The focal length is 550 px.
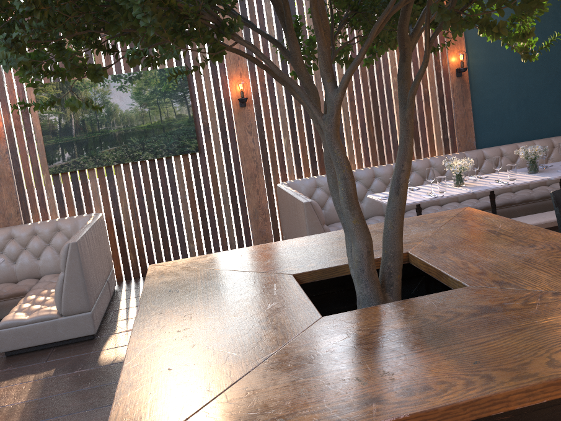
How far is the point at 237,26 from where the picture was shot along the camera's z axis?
5.72ft

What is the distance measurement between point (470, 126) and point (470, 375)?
607 centimetres

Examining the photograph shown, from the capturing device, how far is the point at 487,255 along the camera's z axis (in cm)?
218

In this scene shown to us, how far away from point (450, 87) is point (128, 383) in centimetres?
615

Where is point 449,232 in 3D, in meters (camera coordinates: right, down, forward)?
(0.80, 0.10, 2.61)

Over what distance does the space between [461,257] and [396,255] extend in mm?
327

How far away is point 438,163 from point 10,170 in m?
4.93

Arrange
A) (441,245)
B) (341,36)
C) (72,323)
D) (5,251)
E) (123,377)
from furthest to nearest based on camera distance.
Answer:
(5,251), (72,323), (341,36), (441,245), (123,377)

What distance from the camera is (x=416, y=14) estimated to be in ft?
7.82

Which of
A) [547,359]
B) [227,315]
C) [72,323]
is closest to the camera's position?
[547,359]

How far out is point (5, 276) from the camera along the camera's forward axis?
231 inches

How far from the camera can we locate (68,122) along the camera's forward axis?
5998 mm

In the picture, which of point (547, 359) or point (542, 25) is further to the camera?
point (542, 25)

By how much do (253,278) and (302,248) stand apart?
1.48 feet

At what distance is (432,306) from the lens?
176cm

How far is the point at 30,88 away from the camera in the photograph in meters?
5.94

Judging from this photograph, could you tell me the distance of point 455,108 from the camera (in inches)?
268

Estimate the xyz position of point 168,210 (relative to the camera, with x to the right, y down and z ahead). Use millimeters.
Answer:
(-1302, -3, 6396)

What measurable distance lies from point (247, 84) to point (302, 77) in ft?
13.8

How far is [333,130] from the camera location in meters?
1.86

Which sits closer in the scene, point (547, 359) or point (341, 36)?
point (547, 359)

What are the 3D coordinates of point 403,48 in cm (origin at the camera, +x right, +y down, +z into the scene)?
(46, -61, 202)
